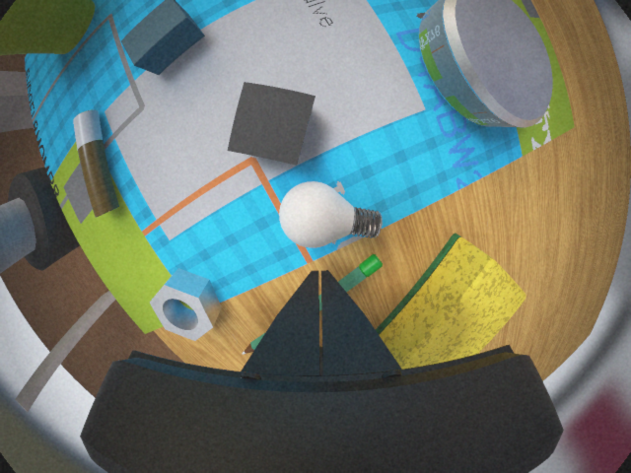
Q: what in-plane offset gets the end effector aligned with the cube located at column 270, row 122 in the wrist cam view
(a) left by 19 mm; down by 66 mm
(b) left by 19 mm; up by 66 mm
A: (b) left by 19 mm; up by 66 mm
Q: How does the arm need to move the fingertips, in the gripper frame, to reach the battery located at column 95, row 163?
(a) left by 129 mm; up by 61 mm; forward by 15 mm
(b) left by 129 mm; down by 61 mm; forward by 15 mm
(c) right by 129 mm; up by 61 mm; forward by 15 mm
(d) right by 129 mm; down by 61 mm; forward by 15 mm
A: (a) left by 129 mm; up by 61 mm; forward by 15 mm
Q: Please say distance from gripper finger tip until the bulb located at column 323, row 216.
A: 29 mm
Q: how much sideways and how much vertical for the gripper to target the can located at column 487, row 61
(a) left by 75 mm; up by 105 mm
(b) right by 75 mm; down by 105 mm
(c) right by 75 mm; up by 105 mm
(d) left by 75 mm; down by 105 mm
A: (c) right by 75 mm; up by 105 mm
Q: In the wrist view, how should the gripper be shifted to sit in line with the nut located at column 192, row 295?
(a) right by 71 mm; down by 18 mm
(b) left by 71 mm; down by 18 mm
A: (b) left by 71 mm; down by 18 mm
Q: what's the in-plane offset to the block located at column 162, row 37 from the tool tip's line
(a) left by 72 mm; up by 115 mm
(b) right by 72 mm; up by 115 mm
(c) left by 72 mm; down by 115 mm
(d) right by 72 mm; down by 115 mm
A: (a) left by 72 mm; up by 115 mm
